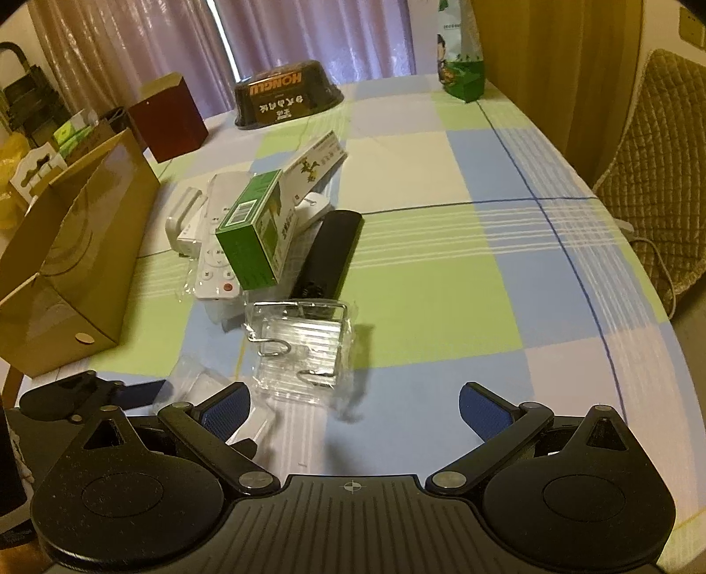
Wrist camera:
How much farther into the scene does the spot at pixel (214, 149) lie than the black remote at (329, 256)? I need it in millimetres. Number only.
224
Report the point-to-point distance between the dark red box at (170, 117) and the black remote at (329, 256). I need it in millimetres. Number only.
474
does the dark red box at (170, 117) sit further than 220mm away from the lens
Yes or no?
yes
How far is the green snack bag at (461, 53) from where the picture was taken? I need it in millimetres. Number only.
389
